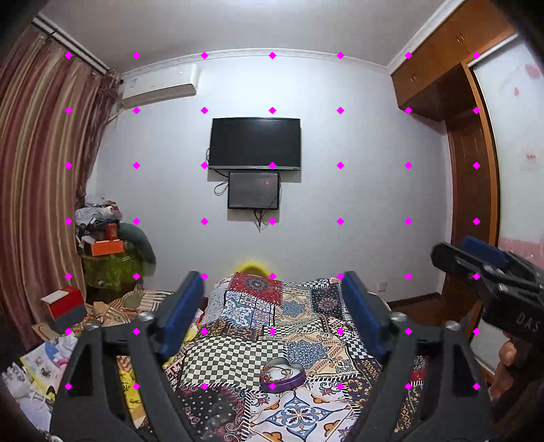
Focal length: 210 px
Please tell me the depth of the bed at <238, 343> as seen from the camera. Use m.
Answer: roughly 0.50 m
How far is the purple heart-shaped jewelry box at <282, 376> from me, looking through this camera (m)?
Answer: roughly 0.36 m
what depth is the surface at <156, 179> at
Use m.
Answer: roughly 1.63 m
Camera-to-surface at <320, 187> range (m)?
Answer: roughly 1.68 m
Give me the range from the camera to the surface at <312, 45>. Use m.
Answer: roughly 1.50 m
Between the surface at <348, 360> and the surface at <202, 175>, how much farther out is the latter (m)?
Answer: roughly 1.23 m
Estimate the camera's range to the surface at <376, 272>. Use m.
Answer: roughly 1.75 m
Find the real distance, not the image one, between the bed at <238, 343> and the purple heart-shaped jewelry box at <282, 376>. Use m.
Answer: roughly 0.18 m
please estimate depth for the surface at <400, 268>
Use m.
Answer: roughly 1.75 m
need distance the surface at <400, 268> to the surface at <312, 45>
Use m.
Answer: roughly 2.37 m
